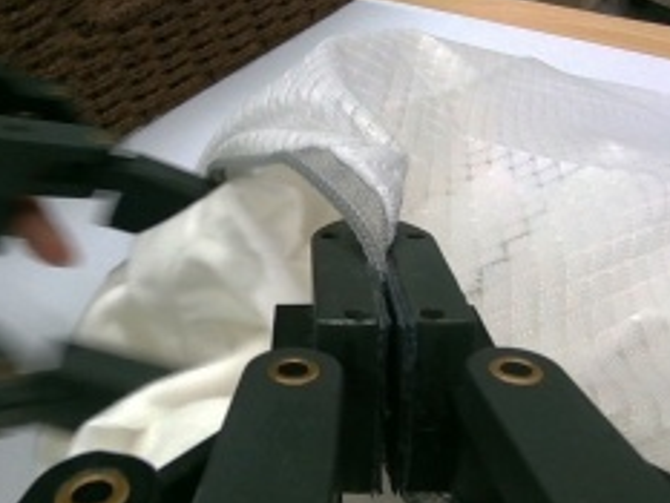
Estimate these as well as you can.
Q: How far from the cloth at (194,274) is the point at (300,245)? (Unit: mm) Format: JSON
A: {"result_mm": 25}
Q: How much further from the lens than the point at (283,119) is the point at (185,93)? (Unit: mm) Format: JSON
A: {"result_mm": 208}
Q: Work out whether the point at (619,274) or the cloth at (194,274) is the more distant one. Format: JSON
A: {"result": "point at (619,274)"}
Q: Report the depth value at the point at (323,4). (Unit: mm) Format: JSON
A: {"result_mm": 441}
Q: Find the depth of the point at (50,409). (Unit: mm) Format: JSON
A: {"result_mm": 114}
Q: What's the depth to the point at (58,375)? (Unit: mm) Format: JSON
A: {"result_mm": 112}
Q: How far apart are the point at (619,274) and the point at (185,93) in real space, point to point? (Unit: mm) Format: JSON
A: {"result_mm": 271}
